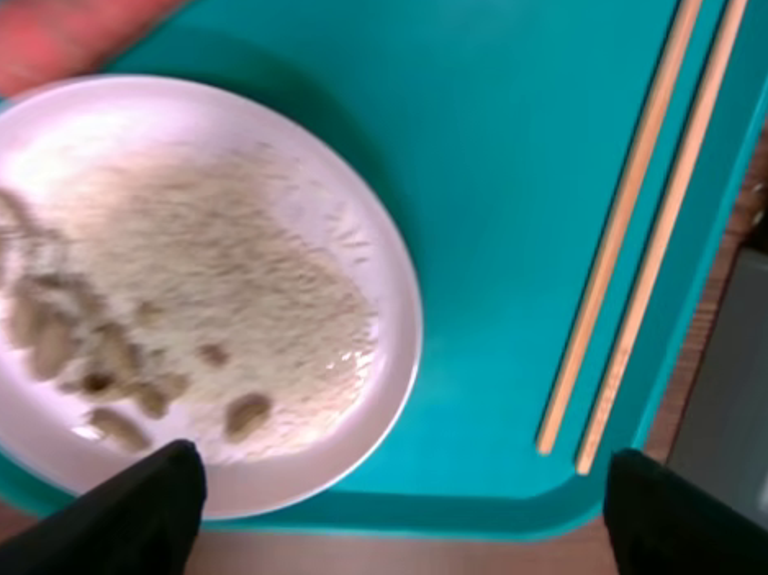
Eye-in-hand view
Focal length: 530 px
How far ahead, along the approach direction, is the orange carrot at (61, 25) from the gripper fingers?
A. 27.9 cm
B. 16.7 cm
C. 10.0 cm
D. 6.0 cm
C.
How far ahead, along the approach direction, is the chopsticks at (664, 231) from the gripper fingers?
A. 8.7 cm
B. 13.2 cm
B.
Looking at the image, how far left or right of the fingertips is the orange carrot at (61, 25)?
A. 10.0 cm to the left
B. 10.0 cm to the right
A.
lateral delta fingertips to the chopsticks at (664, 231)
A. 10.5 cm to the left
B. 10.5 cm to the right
B.
